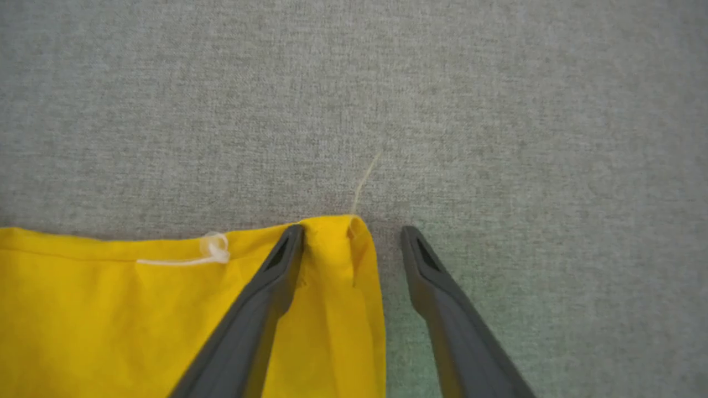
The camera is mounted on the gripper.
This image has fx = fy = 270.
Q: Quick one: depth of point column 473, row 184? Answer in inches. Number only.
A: 4.3
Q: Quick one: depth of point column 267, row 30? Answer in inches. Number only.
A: 4.6
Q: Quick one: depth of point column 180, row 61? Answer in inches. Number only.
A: 4.4
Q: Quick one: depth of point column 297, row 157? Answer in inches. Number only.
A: 4.2
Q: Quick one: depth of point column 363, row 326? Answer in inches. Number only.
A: 3.7
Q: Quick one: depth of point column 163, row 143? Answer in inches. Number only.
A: 4.1
